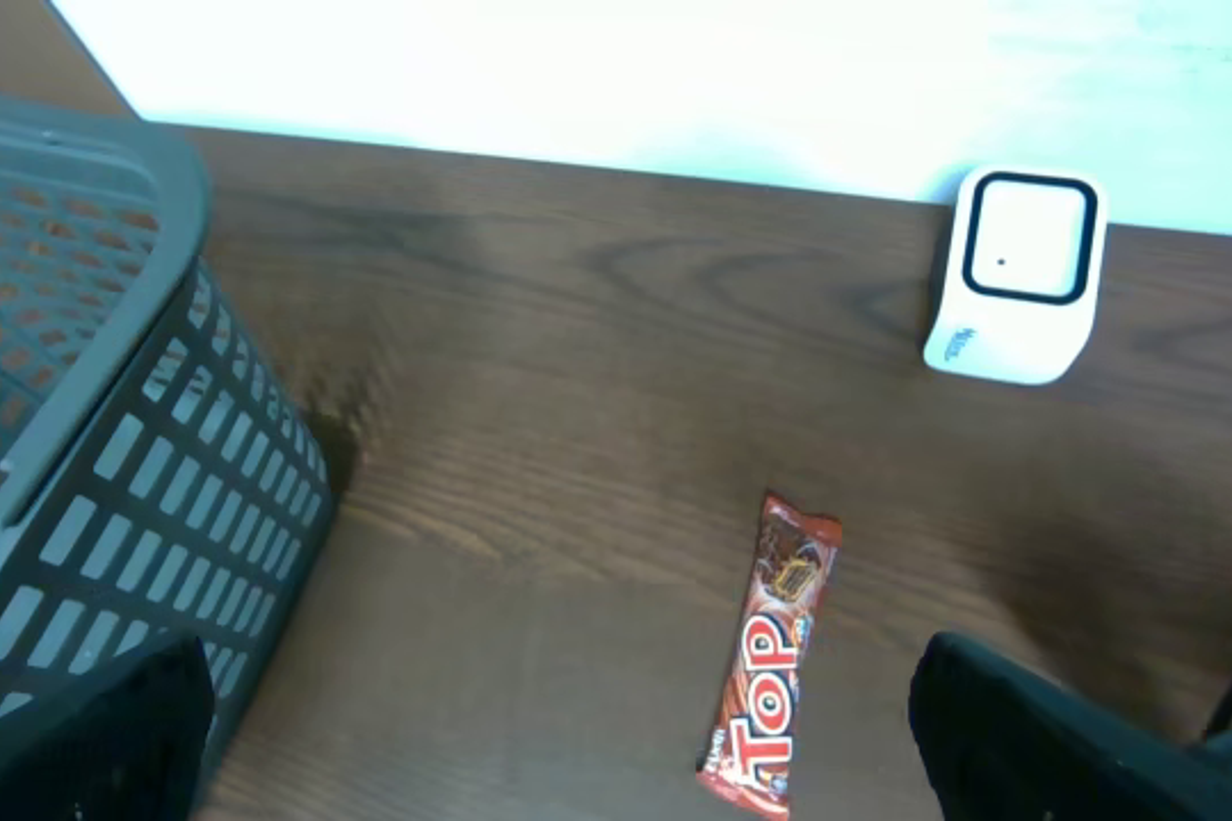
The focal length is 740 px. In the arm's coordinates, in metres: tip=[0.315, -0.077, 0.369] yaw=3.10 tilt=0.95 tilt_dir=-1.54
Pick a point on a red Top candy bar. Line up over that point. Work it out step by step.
Red Top candy bar: at (749, 749)
Spot straight below the gripper: (614, 776)
Offset right in the picture ≈ 0.076 m
Offset up in the picture ≈ 0.013 m
Picture right, in the arm's axes = (cos(yaw), sin(yaw)) = (cos(3.10), sin(3.10)) = (-0.999, 0.042)
Picture up, in the arm's axes = (-sin(yaw), cos(yaw)) = (-0.042, -0.999)
Move = offset right * picture right + offset up * picture up = 0.076 * (-0.999, 0.042) + 0.013 * (-0.042, -0.999) = (-0.076, -0.010) m
New position = tip + move = (0.315, -0.077) + (-0.076, -0.010) = (0.239, -0.087) m
Length of the move = sqrt((-0.076)^2 + (-0.010)^2) = 0.077 m
Lined up before moving (within 0.02 m)? 0.077 >= 0.02, so no
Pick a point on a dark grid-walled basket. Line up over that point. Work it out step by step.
Dark grid-walled basket: at (76, 500)
Spot straight below the gripper: (614, 776)
Offset right in the picture ≈ -0.195 m
Offset up in the picture ≈ 0.084 m
Picture right, in the arm's axes = (cos(yaw), sin(yaw)) = (cos(3.10), sin(3.10)) = (-0.999, 0.042)
Picture up, in the arm's axes = (-sin(yaw), cos(yaw)) = (-0.042, -0.999)
Move = offset right * picture right + offset up * picture up = -0.195 * (-0.999, 0.042) + 0.084 * (-0.042, -0.999) = (0.191, -0.092) m
New position = tip + move = (0.315, -0.077) + (0.191, -0.092) = (0.506, -0.169) m
Length of the move = sqrt(0.191^2 + (-0.092)^2) = 0.212 m
Lined up before moving (within 0.02 m)? 0.212 >= 0.02, so no
